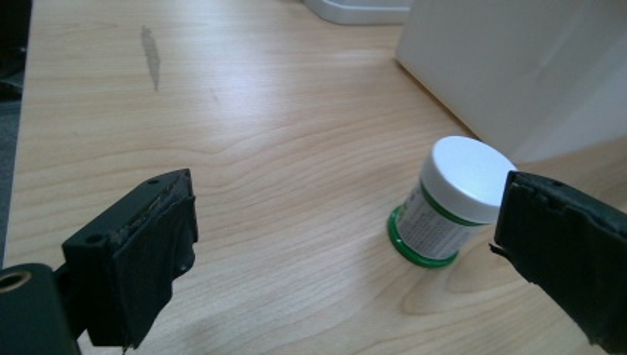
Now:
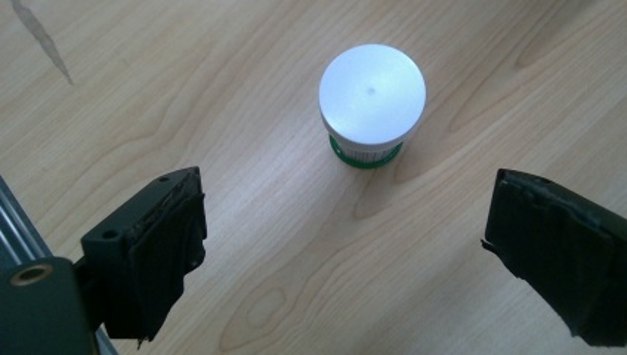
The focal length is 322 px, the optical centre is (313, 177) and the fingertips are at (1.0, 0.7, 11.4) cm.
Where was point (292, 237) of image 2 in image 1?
[327, 306]
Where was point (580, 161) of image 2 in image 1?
out of view
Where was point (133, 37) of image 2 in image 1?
[232, 88]
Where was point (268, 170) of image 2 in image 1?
[319, 229]
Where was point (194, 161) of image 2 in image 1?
[243, 192]
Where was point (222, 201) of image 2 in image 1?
[259, 238]
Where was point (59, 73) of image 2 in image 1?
[150, 80]
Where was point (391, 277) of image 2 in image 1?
out of view
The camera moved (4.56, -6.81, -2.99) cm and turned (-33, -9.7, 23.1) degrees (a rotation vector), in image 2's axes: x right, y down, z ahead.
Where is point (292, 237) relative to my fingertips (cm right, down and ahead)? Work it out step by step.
Same point in image 1: (327, 306)
Lens distortion: small
Without the rotation = (327, 306) rotated by (33, 9.7, -23.1) degrees = (392, 92)
Disparity in y = 92 - 237 = -145 px
Pixels from centre = 92 - 177 = -85 px
Depth = (focal length * move down - pixels from centre * move ahead) / disparity = (322 * (-6.81) - (-85) * (-2.99)) / (-145) = (-2192.82 - 254.15) / (-145) = -2446.97 / (-145) = 16.9 cm
Right of the camera = (x - centre x) * depth / focal length = (292 - 313) * 16.9 / 322 = -1.1 cm
Down from the camera = (y - centre y) * depth / focal length = (237 - 177) * 16.9 / 322 = 3.1 cm
From the fingertips = (right, down, depth) - fingertips = (-1.1, 3.1, 16.9) - (1.0, 0.7, 11.4) = (-2.1, 2.4, 5.5) cm
Between the fingers? no
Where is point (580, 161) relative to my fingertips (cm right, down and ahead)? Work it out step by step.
Same point in image 1: out of view, so can't triangulate
Depth ≈ 15.7 cm
Right of the camera ≈ 13.2 cm
Down from the camera ≈ -0.8 cm
From the fingertips = (right, down, depth) - fingertips = (13.2, -0.8, 15.7) - (1.0, 0.7, 11.4) = (12.2, -1.5, 4.3) cm
Between the fingers? no
